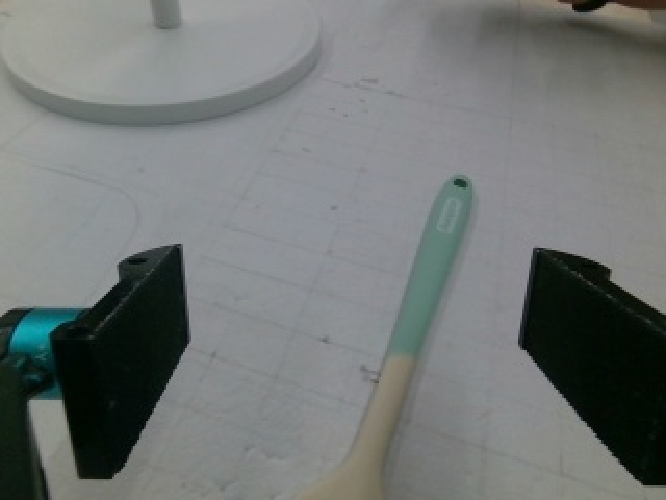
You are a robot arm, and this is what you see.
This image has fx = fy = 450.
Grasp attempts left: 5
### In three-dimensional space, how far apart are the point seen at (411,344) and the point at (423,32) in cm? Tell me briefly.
Approximately 26.9cm.

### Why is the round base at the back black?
It's white, not black.

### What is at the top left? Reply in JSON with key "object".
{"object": "round white base with a post"}

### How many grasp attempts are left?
5 attempts

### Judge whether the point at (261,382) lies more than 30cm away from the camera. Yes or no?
no

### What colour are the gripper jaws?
Black

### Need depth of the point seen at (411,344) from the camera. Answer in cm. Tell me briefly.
Estimated at 16.8cm.

